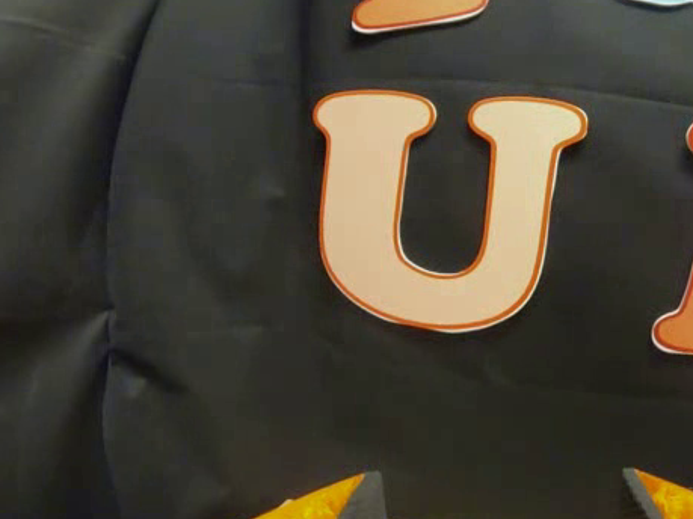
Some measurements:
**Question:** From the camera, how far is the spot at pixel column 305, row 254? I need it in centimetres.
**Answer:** 67.2 cm

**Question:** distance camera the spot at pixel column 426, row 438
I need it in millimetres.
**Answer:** 600 mm

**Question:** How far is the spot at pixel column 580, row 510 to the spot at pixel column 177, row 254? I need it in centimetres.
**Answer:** 67.9 cm

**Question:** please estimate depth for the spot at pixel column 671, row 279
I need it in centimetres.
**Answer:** 44.9 cm

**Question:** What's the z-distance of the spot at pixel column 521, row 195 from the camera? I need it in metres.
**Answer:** 0.517 m

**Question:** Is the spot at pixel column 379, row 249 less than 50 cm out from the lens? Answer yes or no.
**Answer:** No

